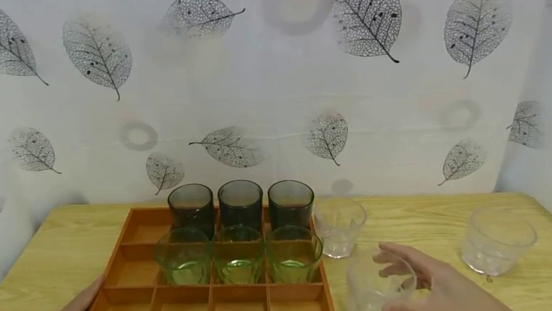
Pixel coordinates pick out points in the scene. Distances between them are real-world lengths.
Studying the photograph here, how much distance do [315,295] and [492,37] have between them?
512 millimetres

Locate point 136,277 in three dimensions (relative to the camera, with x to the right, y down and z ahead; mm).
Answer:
(-235, 227, 570)

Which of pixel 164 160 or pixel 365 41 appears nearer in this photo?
pixel 365 41

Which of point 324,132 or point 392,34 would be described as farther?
point 324,132

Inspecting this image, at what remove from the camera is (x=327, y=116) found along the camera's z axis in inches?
24.84

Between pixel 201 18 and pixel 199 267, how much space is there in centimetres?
41.6

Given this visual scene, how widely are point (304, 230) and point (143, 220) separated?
0.334 m

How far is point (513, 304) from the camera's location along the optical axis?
56.1 centimetres

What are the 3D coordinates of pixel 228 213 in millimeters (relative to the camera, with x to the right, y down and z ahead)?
(-83, 111, 603)

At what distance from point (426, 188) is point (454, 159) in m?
0.084

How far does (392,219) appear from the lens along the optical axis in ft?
2.339

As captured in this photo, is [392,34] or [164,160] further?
[164,160]

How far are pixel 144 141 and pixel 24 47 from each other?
260 millimetres

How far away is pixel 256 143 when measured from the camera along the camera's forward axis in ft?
2.124

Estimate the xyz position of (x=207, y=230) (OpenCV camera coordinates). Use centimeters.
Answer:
(-12.0, 14.4, 59.5)

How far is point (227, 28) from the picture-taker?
0.516 m

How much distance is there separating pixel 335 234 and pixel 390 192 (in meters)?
0.174

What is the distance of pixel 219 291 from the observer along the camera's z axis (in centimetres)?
52.6

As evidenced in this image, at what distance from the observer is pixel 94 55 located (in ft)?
1.680

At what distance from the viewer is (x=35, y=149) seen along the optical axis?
629mm

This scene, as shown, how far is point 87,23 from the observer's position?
481 millimetres
